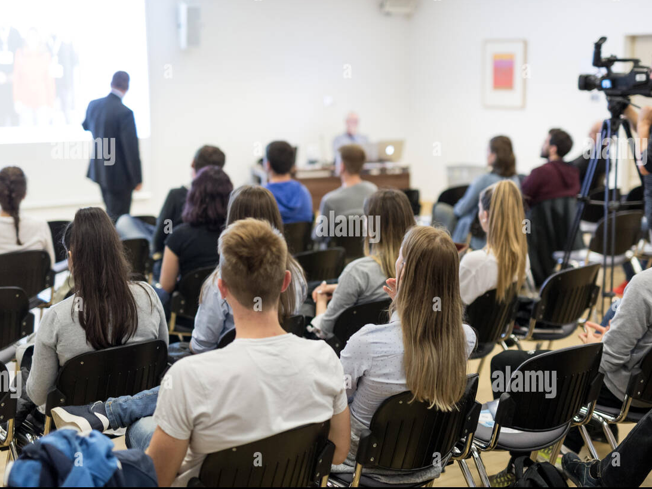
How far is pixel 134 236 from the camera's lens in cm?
471

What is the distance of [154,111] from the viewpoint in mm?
8697

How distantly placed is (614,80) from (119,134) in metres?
3.76

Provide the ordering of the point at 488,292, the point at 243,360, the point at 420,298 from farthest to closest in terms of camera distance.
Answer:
the point at 488,292, the point at 420,298, the point at 243,360

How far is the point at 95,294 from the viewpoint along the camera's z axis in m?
2.32

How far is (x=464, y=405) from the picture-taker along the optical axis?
2094 mm

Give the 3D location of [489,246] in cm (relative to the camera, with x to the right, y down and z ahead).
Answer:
(74, 1, 332)

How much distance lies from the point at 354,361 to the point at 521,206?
1.64 metres

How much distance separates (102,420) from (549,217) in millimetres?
3969

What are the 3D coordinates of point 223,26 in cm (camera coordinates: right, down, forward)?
(-125, -267, 907)

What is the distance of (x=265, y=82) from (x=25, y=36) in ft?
10.0

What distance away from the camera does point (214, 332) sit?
2865mm

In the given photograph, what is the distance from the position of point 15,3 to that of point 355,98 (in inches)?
181

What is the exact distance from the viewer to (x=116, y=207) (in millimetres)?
6142

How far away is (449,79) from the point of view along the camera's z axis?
1015 centimetres

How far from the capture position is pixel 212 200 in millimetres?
3610

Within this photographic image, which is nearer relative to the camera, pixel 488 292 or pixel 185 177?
pixel 488 292

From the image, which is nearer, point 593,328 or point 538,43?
point 593,328

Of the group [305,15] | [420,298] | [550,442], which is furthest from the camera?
[305,15]

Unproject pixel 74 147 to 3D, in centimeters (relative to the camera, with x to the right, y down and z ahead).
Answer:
(-266, -102, 788)

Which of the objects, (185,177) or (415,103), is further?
(415,103)

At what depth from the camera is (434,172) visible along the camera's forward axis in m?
10.7

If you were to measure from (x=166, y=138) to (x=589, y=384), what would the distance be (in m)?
7.20
